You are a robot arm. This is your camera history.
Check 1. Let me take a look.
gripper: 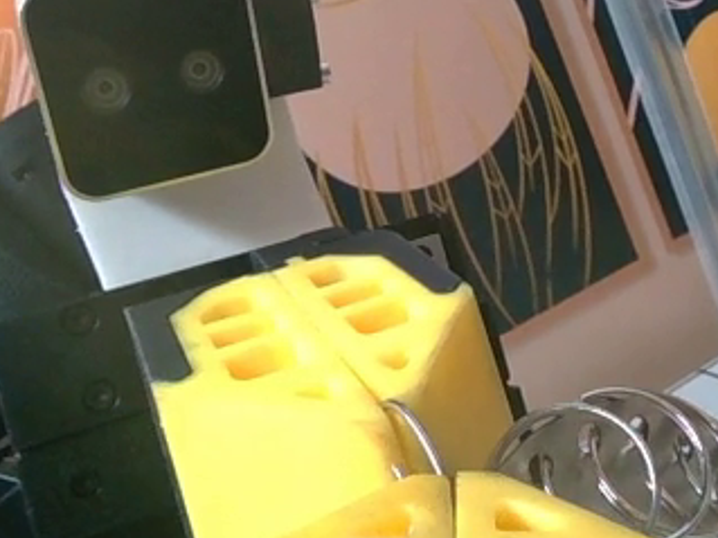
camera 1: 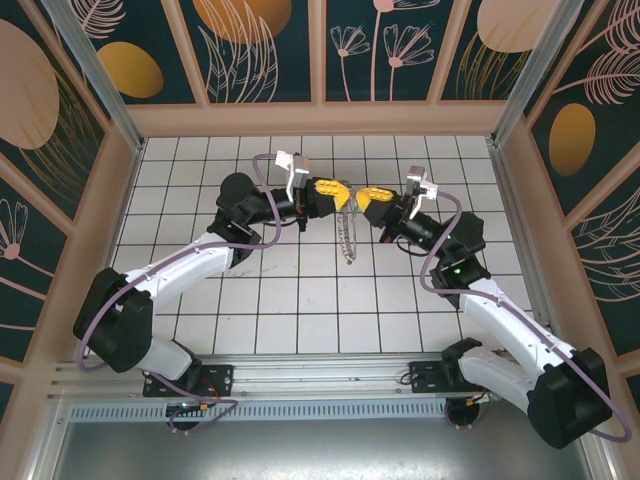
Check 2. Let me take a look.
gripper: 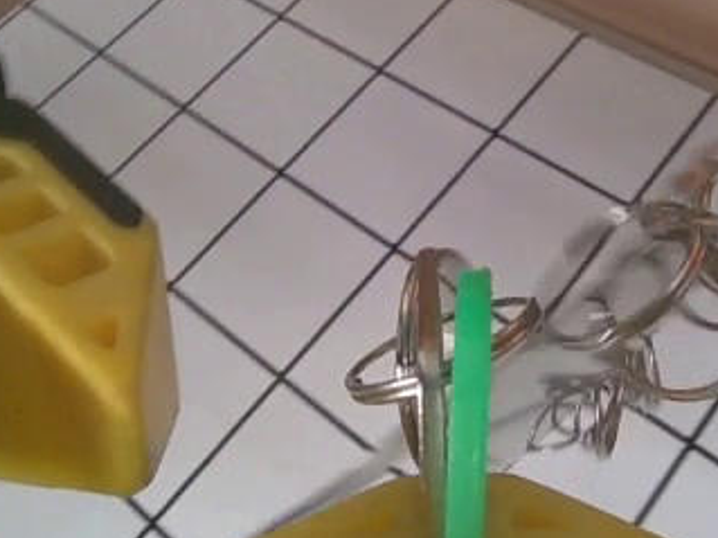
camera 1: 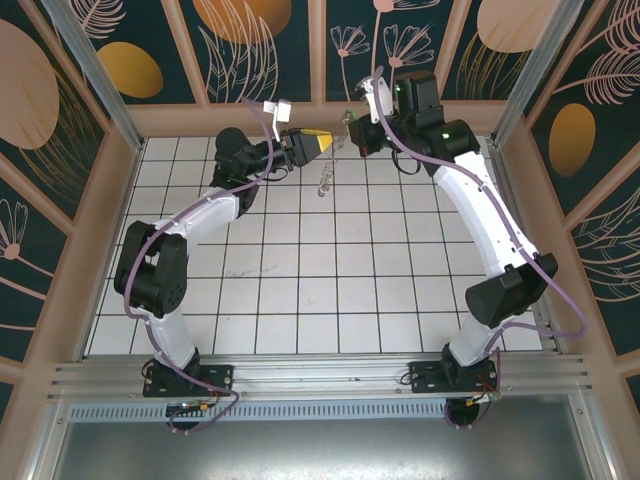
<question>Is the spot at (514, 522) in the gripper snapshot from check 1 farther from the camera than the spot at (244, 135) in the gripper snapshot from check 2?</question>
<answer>no</answer>
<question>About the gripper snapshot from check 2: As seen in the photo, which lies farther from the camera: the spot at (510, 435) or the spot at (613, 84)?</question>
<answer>the spot at (613, 84)</answer>
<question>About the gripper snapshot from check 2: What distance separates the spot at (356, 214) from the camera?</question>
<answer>55.3 centimetres</answer>
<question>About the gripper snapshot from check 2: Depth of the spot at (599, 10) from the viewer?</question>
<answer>57.9 centimetres</answer>
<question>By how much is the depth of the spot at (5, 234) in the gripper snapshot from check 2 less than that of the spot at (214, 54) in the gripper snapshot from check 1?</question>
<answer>4.6 centimetres</answer>
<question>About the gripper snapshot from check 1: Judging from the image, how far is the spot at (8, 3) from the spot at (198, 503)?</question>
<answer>68.2 centimetres</answer>
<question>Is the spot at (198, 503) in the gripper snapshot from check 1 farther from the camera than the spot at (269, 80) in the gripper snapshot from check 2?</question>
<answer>no</answer>
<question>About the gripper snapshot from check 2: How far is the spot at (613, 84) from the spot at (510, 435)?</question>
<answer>23.9 centimetres</answer>
